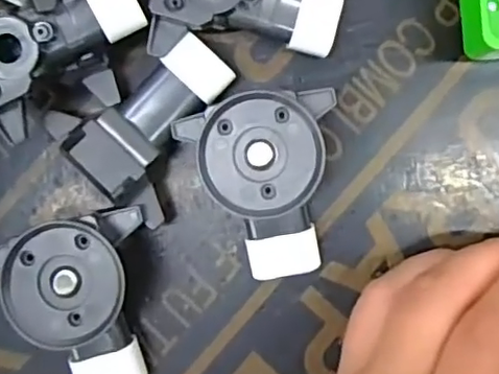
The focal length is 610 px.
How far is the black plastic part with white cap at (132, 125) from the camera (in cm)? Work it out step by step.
Edge pixels: (217, 55), (90, 182)
True span: about 6.6 cm
Span in the image = sqrt((217 - 90)^2 + (182 - 55)^2) = 180 px
Distance = focal length * true span / span in the image = 610 * 6.6 / 180 = 22.4 cm
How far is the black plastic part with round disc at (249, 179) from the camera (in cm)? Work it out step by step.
Edge pixels: (259, 90), (259, 281)
True span: about 6.9 cm
Span in the image = 281 - 90 = 191 px
Distance = focal length * true span / span in the image = 610 * 6.9 / 191 = 22.0 cm
